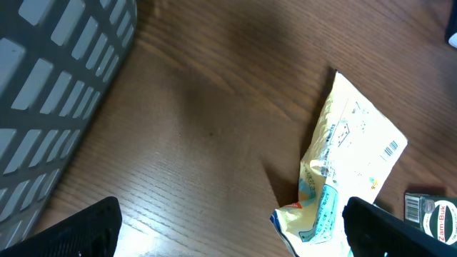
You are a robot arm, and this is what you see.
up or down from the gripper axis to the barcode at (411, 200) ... Down.
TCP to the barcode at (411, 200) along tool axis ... 0.158 meters.
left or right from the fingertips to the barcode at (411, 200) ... Right.
